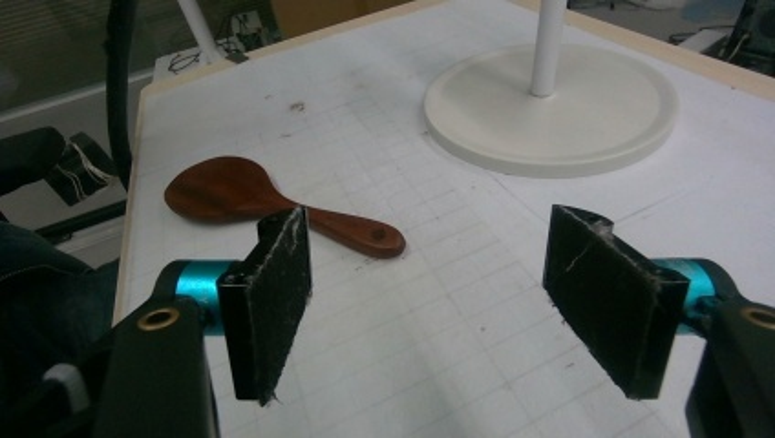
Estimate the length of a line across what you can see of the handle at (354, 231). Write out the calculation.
True size ≈ 2.1 cm
Opposite edges: (351, 247), (358, 217)
Apparent size = √((358 − 351)² + (247 − 217)²) = 31 px
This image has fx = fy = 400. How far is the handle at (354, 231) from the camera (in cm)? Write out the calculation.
Distance = focal length × true size ÷ apparent size = 400 × 2.1 ÷ 31 = 27.1 cm
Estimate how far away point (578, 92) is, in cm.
34.3
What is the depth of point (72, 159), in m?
1.55
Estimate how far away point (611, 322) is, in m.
0.08
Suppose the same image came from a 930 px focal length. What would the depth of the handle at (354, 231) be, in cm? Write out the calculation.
Distance = focal length × true size ÷ apparent size = 930 × 2.1 ÷ 31 = 63.0 cm
